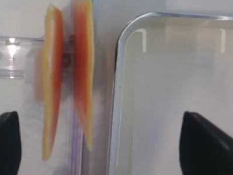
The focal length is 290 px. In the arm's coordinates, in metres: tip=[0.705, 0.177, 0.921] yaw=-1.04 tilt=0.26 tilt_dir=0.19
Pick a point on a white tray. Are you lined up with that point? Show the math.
White tray: at (121, 46)
Where the gripper would land: (92, 94)
Gap right in the image ~ 0.032 m
Gap up in the image ~ 0.018 m
Image right, in the arm's axes = (cos(yaw), sin(yaw)) = (cos(-1.04), sin(-1.04)) = (0.506, -0.862)
Image up, in the arm's axes = (-sin(yaw), cos(yaw)) = (0.862, 0.506)
Move = gap right * image right + gap up * image up = 0.032 * (0.506, -0.862) + 0.018 * (0.862, 0.506) = (0.032, -0.018) m
Goal = tip + move = (0.705, 0.177) + (0.032, -0.018) = (0.737, 0.159) m
Length of the move = sqrt(0.032**2 + (-0.018)**2) = 0.037 m
Lined up (within 0.02 m)? 0.037 >= 0.02, so no
